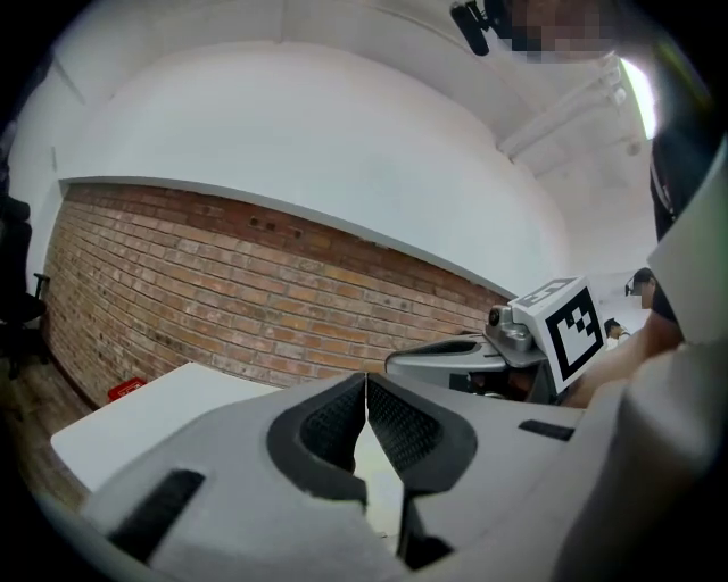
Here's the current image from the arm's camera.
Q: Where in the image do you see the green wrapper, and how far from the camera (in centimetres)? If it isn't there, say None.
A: None
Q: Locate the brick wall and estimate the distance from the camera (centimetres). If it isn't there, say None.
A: (x=228, y=296), 57.1 cm
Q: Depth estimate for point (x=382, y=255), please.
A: 76.3 cm
